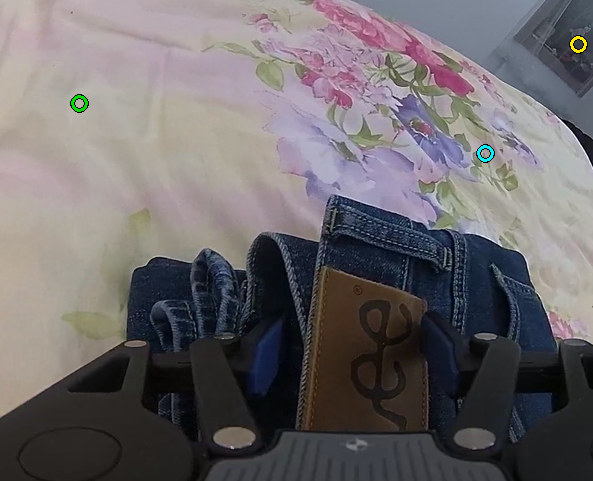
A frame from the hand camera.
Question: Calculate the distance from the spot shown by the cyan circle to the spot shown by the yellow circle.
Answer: Around 211.7cm.

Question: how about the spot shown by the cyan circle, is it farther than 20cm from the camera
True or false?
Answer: True.

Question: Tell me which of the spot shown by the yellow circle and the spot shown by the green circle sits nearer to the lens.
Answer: The spot shown by the green circle.

